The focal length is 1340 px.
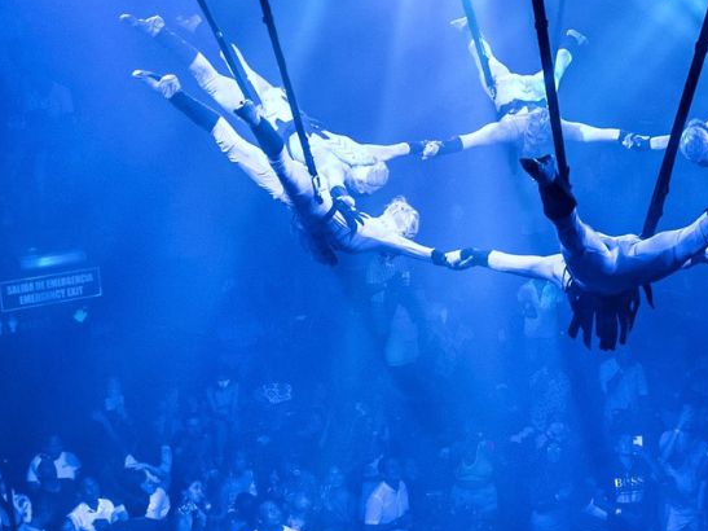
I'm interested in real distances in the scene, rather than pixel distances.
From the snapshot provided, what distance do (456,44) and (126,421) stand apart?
20.2 ft

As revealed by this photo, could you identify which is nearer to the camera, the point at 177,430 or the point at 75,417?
the point at 177,430

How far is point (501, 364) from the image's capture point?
13454 mm

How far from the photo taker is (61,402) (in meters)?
13.6

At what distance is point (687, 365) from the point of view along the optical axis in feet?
44.6

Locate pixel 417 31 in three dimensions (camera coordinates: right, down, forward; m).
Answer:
(0.73, -2.65, 15.24)

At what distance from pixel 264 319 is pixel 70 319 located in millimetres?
1918

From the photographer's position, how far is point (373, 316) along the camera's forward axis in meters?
13.9

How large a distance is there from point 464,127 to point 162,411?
5.79 metres

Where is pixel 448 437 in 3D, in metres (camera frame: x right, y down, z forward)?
(0.78, 1.42, 11.09)

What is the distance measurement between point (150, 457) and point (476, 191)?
5.84 m

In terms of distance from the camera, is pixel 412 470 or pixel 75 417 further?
pixel 75 417

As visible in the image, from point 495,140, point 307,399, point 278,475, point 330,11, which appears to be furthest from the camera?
point 330,11

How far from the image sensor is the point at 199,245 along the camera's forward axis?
1453cm

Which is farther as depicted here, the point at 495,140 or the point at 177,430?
the point at 177,430

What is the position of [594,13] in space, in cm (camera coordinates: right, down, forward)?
(266, -280, 1462)

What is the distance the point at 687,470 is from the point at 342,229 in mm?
5450

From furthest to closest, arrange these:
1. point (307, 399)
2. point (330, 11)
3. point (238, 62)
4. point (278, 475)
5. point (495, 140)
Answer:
point (330, 11), point (307, 399), point (278, 475), point (495, 140), point (238, 62)

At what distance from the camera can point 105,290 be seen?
13.8m

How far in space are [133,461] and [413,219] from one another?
5372 millimetres

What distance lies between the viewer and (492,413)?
11715 millimetres

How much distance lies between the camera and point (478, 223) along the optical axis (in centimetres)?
1559

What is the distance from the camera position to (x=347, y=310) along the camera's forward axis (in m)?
14.2
